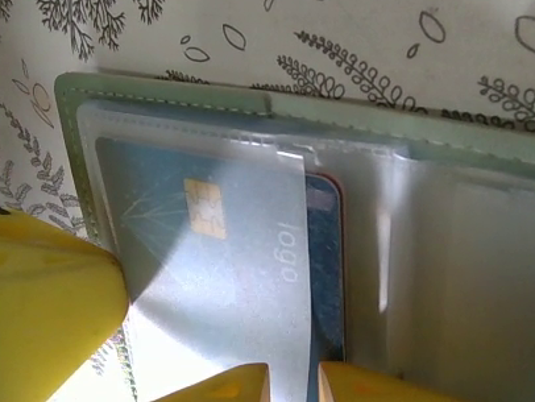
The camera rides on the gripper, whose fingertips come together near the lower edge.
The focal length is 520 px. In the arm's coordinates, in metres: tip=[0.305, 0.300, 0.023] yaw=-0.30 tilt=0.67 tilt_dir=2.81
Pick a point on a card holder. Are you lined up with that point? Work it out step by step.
Card holder: at (194, 92)
Going straight down, the gripper lands at: (308, 374)
Offset right in the picture ≈ -0.028 m
Offset up in the picture ≈ 0.048 m
Picture right, in the arm's axes = (cos(yaw), sin(yaw)) = (cos(-0.30), sin(-0.30)) = (0.955, -0.296)
Picture up, in the arm's axes = (-sin(yaw), cos(yaw)) = (0.296, 0.955)
Move = offset right × picture right + offset up × picture up = -0.028 × (0.955, -0.296) + 0.048 × (0.296, 0.955) = (-0.013, 0.054) m
Goal = tip + move = (0.305, 0.300) + (-0.013, 0.054) = (0.292, 0.354) m
Distance to move = √((-0.013)² + 0.054²) = 0.056 m
Lined up (within 0.02 m)? 0.056 ≥ 0.02, so no
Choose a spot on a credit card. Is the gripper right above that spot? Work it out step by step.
Credit card: at (225, 257)
Going straight down, the gripper lands at: (308, 374)
Offset right in the picture ≈ -0.019 m
Offset up in the picture ≈ 0.019 m
Picture right, in the arm's axes = (cos(yaw), sin(yaw)) = (cos(-0.30), sin(-0.30)) = (0.955, -0.296)
Picture up, in the arm's axes = (-sin(yaw), cos(yaw)) = (0.296, 0.955)
Move = offset right × picture right + offset up × picture up = -0.019 × (0.955, -0.296) + 0.019 × (0.296, 0.955) = (-0.013, 0.024) m
Goal = tip + move = (0.305, 0.300) + (-0.013, 0.024) = (0.292, 0.324) m
Distance to move = √((-0.013)² + 0.024²) = 0.027 m
Lined up (within 0.02 m)? 0.027 ≥ 0.02, so no
